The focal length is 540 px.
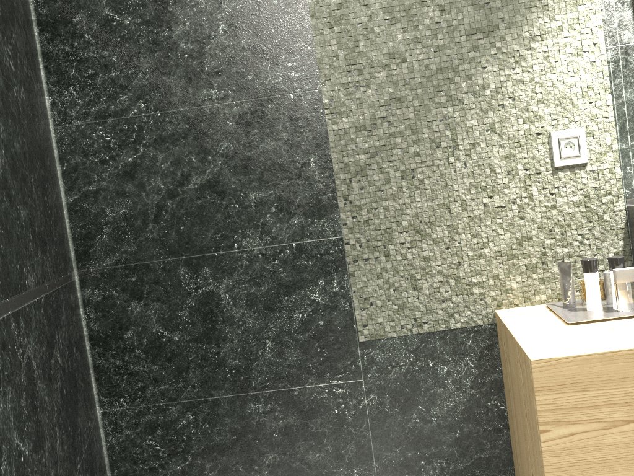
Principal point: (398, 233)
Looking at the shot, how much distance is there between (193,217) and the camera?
2044 mm

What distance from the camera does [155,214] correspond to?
2048 millimetres

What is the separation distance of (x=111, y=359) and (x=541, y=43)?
2009 mm

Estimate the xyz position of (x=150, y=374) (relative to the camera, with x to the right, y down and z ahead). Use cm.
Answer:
(-96, 54, 208)

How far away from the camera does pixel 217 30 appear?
6.56 feet

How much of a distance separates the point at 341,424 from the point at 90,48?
1700 millimetres

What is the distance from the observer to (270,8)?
1.99 m

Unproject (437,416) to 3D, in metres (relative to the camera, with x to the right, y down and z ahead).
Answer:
(0.15, 0.69, 2.05)

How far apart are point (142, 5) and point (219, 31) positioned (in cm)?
30

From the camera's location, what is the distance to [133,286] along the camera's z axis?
2.07m

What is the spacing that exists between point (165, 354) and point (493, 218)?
135 centimetres

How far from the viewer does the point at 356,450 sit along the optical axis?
2.07 meters

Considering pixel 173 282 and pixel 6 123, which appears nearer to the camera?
pixel 6 123

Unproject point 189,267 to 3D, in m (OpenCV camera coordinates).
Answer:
(-0.79, 0.13, 2.06)

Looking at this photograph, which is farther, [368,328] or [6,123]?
[368,328]

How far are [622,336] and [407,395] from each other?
884 millimetres

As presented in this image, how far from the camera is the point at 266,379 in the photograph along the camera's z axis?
207 centimetres

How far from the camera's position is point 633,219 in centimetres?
194

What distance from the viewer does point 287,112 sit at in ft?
6.59

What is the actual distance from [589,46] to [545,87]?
8.3 inches
